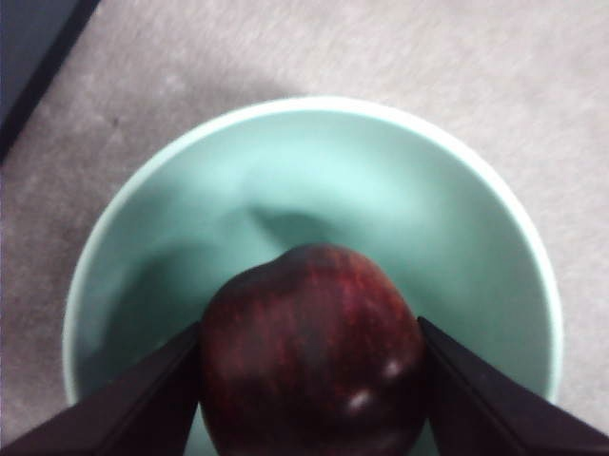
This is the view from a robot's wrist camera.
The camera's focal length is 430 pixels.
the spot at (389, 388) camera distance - 0.094 metres.
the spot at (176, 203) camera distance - 0.126 metres.
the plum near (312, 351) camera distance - 0.093 metres.
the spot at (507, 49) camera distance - 0.174 metres.
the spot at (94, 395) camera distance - 0.084 metres.
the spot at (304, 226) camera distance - 0.158 metres.
